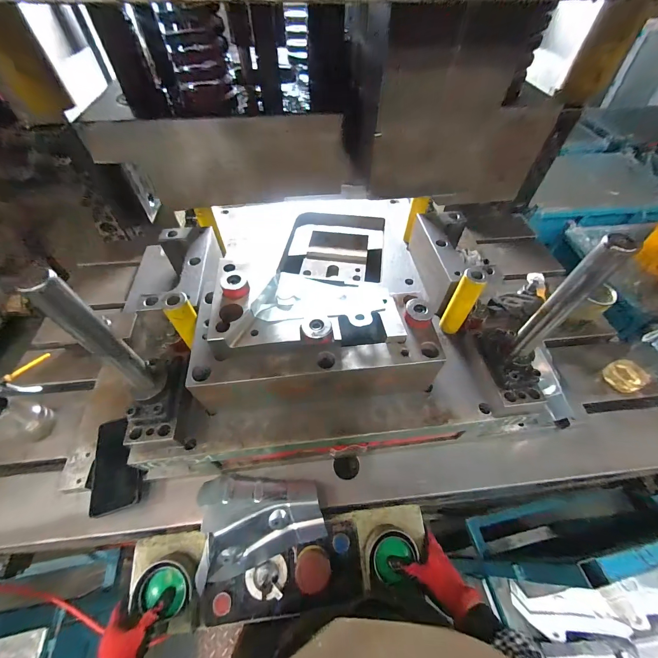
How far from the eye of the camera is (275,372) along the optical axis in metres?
0.436

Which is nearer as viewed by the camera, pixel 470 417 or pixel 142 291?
pixel 470 417

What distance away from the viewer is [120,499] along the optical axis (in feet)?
1.664

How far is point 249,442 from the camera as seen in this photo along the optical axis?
0.475 metres

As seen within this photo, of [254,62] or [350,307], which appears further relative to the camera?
[350,307]

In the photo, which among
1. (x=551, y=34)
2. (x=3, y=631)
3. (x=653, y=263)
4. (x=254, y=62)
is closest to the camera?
(x=254, y=62)

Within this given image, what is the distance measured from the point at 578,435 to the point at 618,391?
169 millimetres

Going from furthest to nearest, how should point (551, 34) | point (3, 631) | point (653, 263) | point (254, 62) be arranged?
point (653, 263)
point (3, 631)
point (551, 34)
point (254, 62)

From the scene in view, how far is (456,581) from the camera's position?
1.455 ft

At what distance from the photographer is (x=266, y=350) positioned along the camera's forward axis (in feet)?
1.431

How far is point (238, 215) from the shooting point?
82.6cm

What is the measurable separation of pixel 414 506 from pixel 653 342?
0.566 meters

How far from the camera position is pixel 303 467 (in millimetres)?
569

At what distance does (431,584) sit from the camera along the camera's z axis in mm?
444

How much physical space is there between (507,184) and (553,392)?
519 mm

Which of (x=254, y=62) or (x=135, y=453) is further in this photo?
(x=135, y=453)

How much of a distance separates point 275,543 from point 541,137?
628 millimetres

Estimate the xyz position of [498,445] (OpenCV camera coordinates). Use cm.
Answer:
(36.1, 24.7, 62.8)

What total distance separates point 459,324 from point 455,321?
0.010 metres

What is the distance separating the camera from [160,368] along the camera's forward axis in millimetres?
462

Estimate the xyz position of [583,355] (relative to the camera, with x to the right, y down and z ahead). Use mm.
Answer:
(648, 67, 752)

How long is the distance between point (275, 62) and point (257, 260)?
52.2cm

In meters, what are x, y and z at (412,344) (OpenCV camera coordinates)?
(0.128, 0.024, 0.455)
